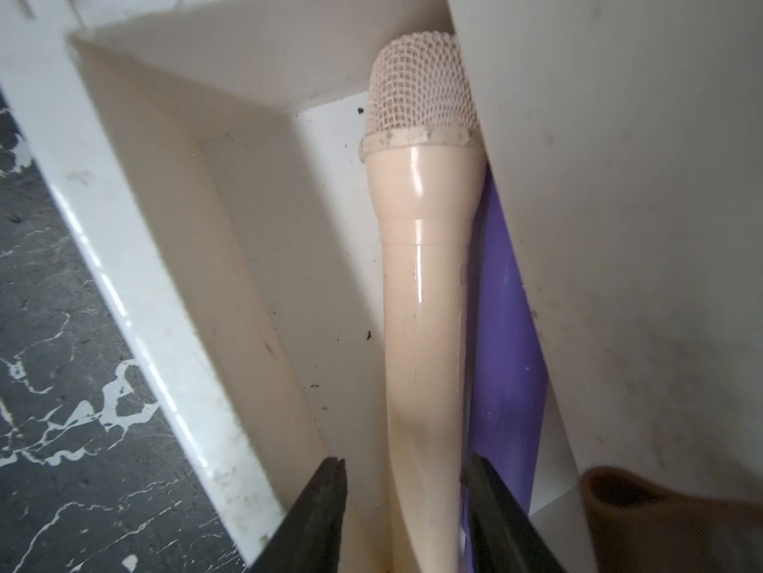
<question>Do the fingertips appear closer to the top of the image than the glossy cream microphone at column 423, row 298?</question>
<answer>No.</answer>
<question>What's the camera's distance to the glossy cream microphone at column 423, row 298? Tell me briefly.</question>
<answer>Roughly 10.5 cm from the viewpoint.</answer>
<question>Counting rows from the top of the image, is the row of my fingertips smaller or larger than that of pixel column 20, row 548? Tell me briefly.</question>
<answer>The row number is smaller for the fingertips.</answer>
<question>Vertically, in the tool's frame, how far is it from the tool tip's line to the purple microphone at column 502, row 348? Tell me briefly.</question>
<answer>Offset is 1.9 cm up.</answer>
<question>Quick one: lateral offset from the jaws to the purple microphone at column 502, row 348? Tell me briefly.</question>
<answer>2.9 cm right, roughly.</answer>
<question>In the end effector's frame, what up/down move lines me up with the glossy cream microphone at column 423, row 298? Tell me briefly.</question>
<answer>Move 3.9 cm up.</answer>
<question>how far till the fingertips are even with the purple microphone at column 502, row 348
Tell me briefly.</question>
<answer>3.3 cm ahead.</answer>
